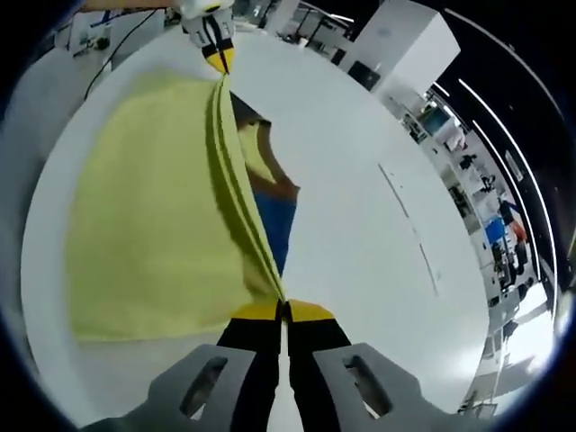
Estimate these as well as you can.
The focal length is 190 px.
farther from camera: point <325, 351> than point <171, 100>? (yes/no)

No.

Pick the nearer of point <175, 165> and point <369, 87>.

Point <175, 165>.

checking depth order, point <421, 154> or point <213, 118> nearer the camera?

Point <213, 118>.

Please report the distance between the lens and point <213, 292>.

About 4.8 inches.

